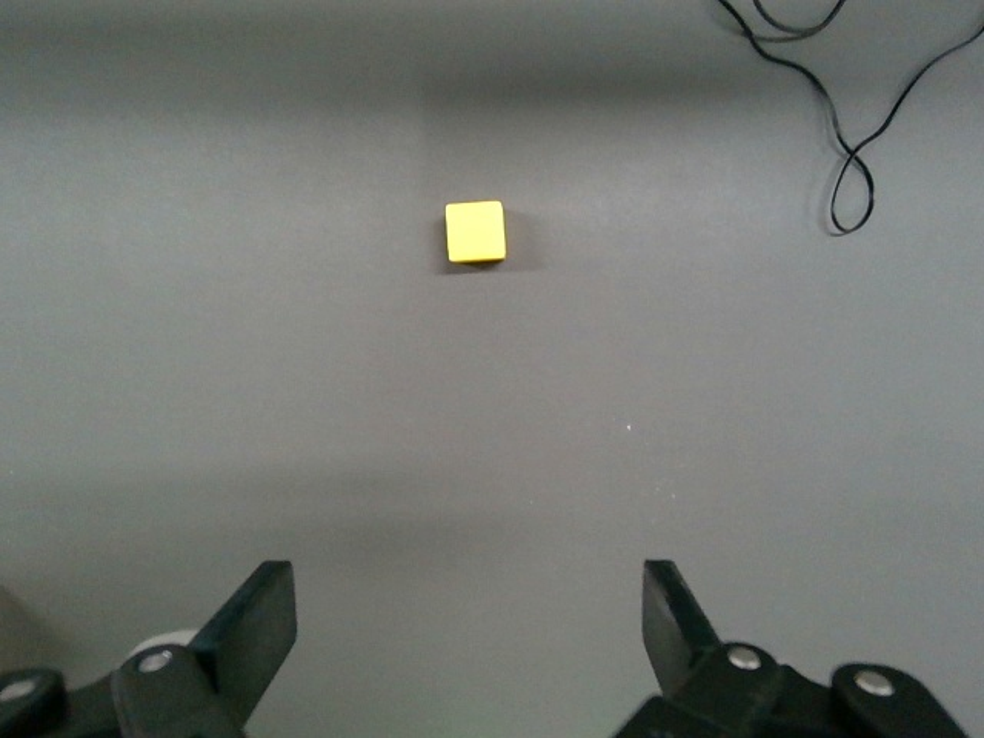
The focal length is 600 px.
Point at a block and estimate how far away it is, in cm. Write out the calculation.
Position in the image: (474, 231)
Endpoints: (474, 202), (477, 266)
Size in the image = sqrt((477 - 474)^2 + (266 - 202)^2) = 64 px
Real size ≈ 5.7 cm
Depth = focal length * real size / size in the image = 600 * 5.7 / 64 = 53.4 cm
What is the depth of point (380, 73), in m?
0.55
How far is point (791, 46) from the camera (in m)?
0.54
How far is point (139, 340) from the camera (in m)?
0.59
